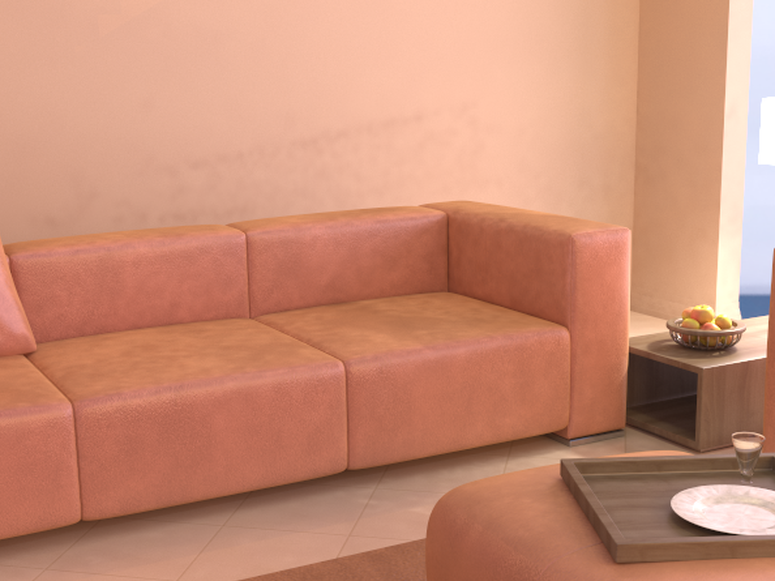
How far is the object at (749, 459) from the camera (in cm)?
223.0
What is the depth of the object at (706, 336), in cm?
361.3
